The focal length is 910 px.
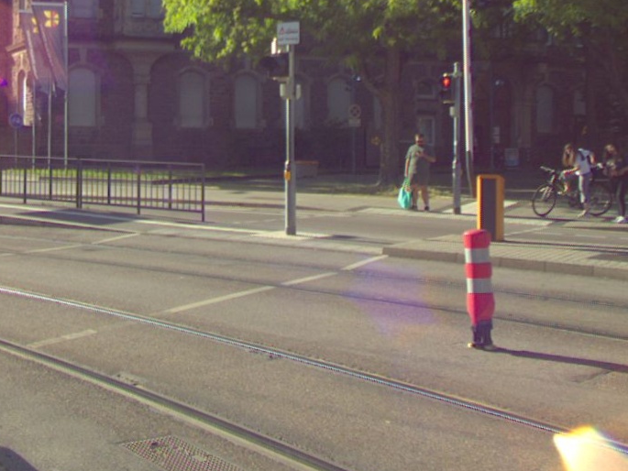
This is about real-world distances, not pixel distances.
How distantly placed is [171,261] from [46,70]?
23735 mm

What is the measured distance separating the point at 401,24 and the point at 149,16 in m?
18.6

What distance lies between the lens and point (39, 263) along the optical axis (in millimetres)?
10268

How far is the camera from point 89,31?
1573 inches

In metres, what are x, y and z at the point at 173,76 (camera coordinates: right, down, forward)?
(-6.43, -7.20, 42.56)

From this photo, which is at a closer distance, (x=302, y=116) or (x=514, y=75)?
(x=302, y=116)

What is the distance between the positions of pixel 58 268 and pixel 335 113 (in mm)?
33095

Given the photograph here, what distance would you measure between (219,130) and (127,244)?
31.9m

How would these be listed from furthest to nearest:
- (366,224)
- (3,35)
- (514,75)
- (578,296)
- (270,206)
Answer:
(514,75) > (3,35) > (270,206) > (366,224) > (578,296)

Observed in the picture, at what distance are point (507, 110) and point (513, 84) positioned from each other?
1.40 metres

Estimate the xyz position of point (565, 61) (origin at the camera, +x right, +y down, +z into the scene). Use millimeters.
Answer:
(13941, -9820, 56679)

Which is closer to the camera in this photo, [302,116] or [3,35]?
[3,35]

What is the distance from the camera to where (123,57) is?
41.1 m

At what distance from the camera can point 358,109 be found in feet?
136

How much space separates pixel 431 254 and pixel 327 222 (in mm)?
5109

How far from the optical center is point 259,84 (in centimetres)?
4590

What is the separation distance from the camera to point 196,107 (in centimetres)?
4362

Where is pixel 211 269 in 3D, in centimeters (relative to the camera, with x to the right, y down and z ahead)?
(-116, 39, 1053)

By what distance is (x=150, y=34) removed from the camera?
4043 cm

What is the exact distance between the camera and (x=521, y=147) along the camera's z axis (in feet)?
179

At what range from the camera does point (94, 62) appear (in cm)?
4030

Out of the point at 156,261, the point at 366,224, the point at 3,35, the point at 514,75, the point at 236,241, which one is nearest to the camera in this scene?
the point at 156,261
